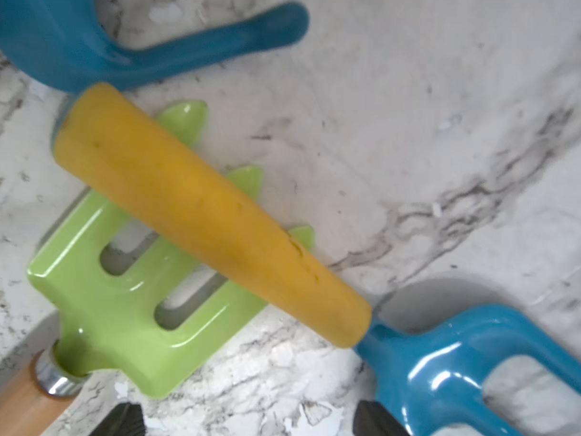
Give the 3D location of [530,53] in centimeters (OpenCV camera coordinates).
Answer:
(6.8, -4.4, 11.0)

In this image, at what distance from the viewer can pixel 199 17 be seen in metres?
0.100

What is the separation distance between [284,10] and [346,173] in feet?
0.163

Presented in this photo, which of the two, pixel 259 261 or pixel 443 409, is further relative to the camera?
pixel 443 409

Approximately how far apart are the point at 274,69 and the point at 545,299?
0.118 m

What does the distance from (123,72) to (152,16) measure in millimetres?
18

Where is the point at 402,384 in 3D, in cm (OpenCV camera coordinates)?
(3.8, 5.5, 11.7)

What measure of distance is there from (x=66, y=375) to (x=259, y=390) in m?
0.074

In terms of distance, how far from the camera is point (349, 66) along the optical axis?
0.106m

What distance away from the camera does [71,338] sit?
4.18 inches

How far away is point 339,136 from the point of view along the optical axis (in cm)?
11.0

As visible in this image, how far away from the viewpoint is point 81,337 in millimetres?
107

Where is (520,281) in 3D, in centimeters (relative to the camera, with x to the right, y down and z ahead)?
(7.7, 2.1, 12.4)

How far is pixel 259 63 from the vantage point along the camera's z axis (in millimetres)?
104

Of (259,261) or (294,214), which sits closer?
(259,261)

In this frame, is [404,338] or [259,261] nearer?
[259,261]

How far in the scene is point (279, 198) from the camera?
112 millimetres

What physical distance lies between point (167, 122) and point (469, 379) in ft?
0.438

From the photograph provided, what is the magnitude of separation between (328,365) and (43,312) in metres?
0.117

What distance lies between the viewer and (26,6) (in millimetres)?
84

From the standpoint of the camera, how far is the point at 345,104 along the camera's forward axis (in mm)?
108
